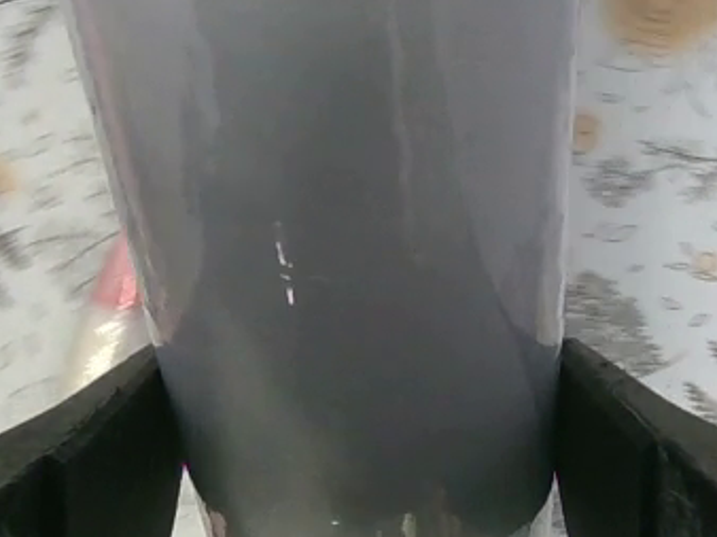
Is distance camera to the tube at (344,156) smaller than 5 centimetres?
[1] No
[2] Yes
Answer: 1
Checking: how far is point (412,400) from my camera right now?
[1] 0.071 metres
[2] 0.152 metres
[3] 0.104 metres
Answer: 3
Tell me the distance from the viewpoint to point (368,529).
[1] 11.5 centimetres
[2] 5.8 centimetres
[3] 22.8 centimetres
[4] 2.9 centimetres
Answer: 1
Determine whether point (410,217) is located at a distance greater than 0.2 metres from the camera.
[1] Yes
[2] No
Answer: 2
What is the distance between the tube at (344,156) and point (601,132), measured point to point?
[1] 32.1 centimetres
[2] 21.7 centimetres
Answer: 2
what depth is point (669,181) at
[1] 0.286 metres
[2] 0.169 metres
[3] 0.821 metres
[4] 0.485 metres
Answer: 1
